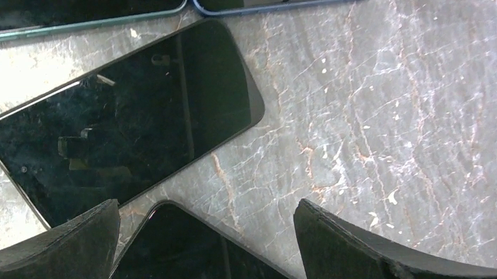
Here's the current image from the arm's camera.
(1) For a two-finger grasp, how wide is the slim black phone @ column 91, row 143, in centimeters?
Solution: 7.1 centimetres
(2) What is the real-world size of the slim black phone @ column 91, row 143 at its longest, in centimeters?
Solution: 14.6 centimetres
